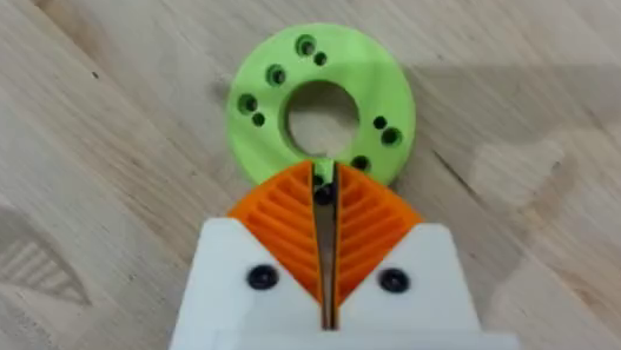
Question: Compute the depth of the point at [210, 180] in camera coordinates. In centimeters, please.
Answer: approx. 23.3 centimeters

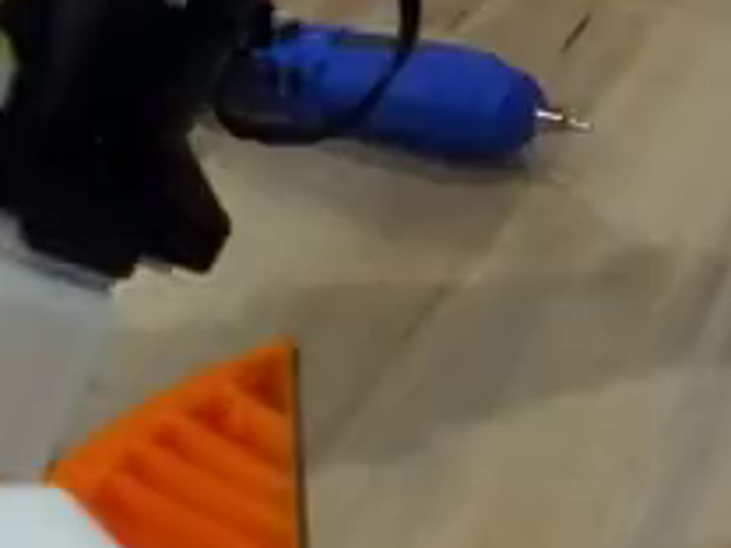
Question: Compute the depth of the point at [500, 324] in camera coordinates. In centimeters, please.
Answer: approx. 48.1 centimeters

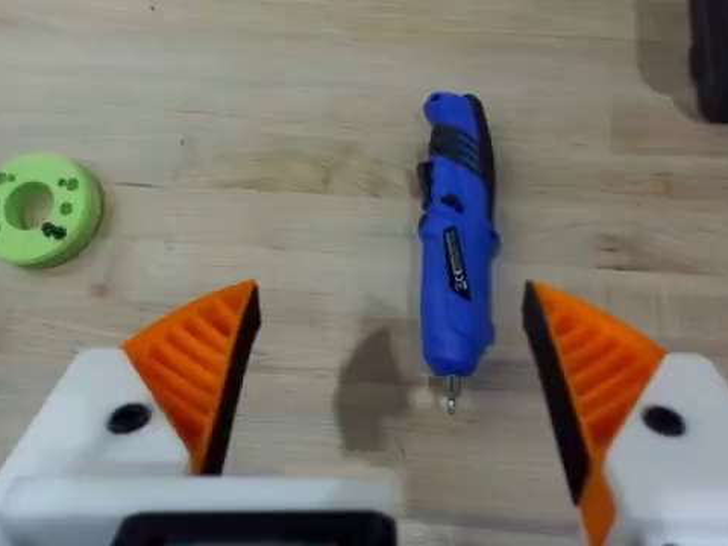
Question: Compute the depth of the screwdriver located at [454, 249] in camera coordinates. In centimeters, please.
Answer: approx. 36.7 centimeters

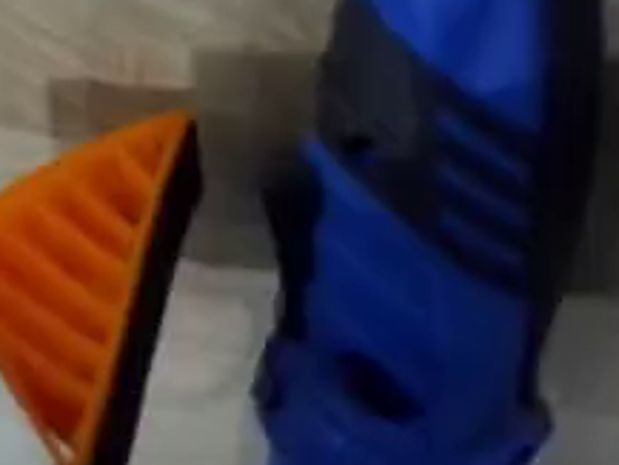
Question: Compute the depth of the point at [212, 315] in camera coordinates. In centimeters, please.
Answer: approx. 23.0 centimeters

